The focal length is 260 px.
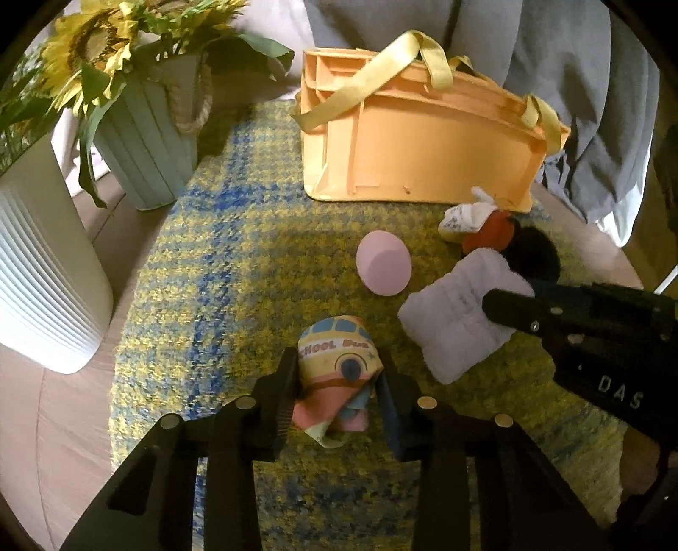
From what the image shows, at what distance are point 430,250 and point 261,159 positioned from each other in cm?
23.1

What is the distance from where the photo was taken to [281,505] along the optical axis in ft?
0.320

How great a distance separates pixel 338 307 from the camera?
0.567 ft

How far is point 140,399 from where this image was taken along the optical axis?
11.9cm

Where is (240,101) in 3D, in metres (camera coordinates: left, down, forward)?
(0.147, -0.287, 0.307)

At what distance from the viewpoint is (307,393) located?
102 millimetres

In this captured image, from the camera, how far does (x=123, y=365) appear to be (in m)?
0.129

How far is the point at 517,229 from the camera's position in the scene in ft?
0.494

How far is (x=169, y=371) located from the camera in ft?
0.438

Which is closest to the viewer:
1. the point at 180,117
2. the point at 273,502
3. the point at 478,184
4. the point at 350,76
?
the point at 273,502

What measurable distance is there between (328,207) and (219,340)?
0.152 metres

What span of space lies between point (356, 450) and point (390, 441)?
59mm

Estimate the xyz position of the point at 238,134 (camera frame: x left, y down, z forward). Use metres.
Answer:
(0.137, -0.216, 0.302)

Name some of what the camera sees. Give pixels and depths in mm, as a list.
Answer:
- yellow-and-blue woven mat [237,263]: 189 mm

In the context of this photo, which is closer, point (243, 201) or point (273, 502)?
point (273, 502)

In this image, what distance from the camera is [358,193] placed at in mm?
231

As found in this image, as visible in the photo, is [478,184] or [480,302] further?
[478,184]

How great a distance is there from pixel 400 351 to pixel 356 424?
6.8cm
